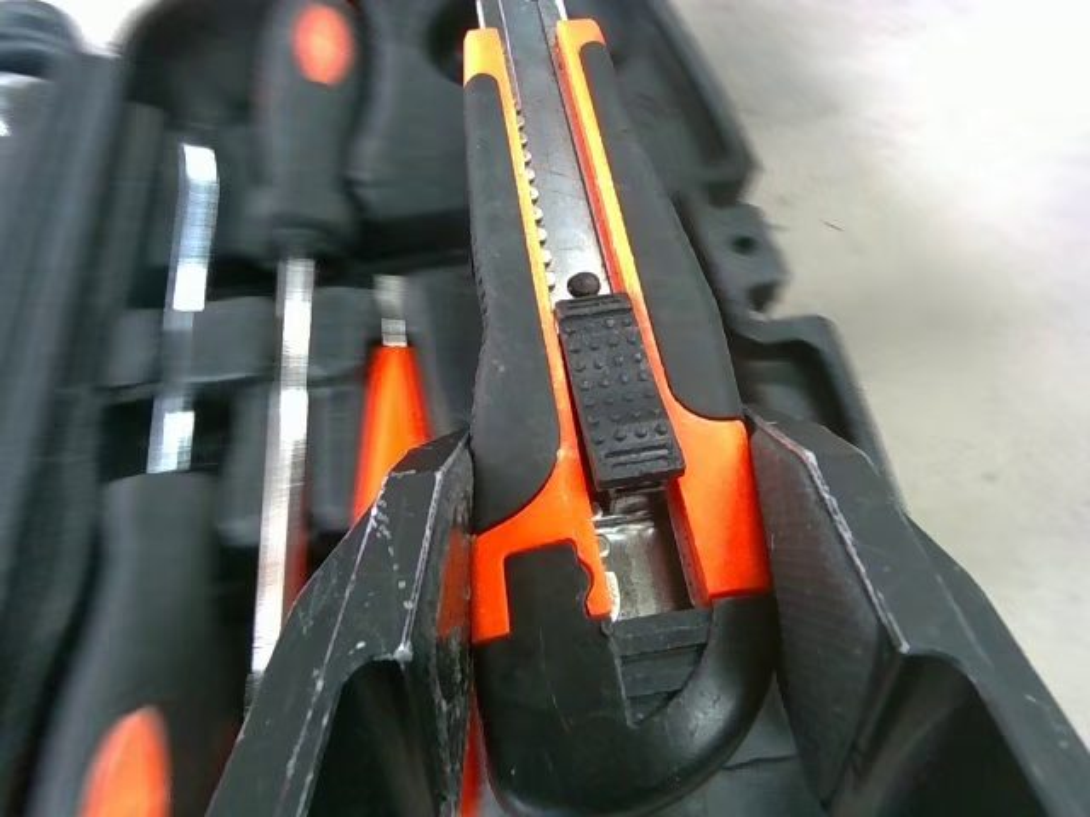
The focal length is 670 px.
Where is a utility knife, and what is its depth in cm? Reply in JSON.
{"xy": [598, 392], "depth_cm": 8.7}
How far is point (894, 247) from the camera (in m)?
0.159
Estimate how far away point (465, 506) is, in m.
0.079
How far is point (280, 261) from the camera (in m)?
0.140
